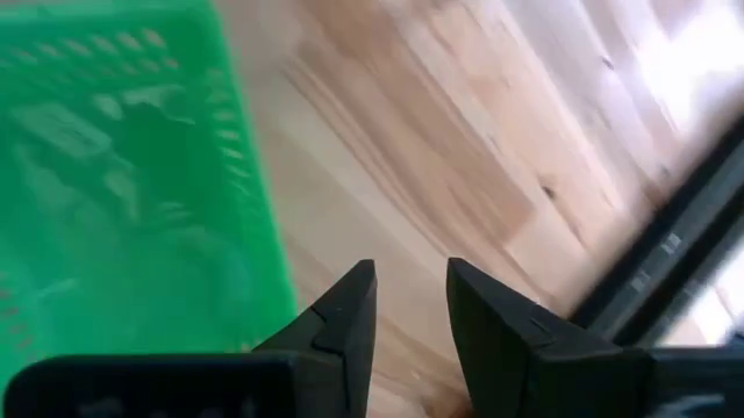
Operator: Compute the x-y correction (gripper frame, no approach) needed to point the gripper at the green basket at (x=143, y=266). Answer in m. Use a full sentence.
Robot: To center the green basket at (x=143, y=266) on the tool axis, the gripper moves 0.119 meters to the left and 0.029 meters down.
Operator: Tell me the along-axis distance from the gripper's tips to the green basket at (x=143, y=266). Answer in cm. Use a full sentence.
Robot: The gripper's remaining advance to be level with the green basket at (x=143, y=266) is 5.6 centimeters.
